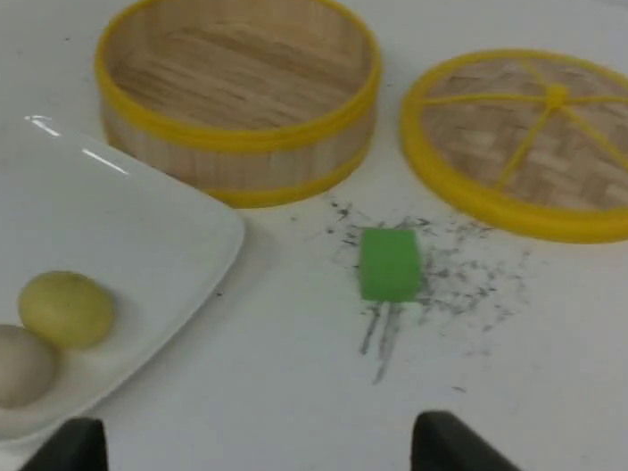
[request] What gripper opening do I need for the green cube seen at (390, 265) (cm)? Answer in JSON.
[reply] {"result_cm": 4.0}
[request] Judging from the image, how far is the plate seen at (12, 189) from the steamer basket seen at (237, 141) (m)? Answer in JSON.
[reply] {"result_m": 0.175}
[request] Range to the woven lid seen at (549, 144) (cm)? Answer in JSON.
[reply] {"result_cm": 58.4}
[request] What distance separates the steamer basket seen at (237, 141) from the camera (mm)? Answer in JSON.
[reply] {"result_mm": 550}
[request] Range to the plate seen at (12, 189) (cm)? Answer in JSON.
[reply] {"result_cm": 59.9}
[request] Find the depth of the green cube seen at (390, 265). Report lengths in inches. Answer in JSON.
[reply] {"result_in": 19.7}
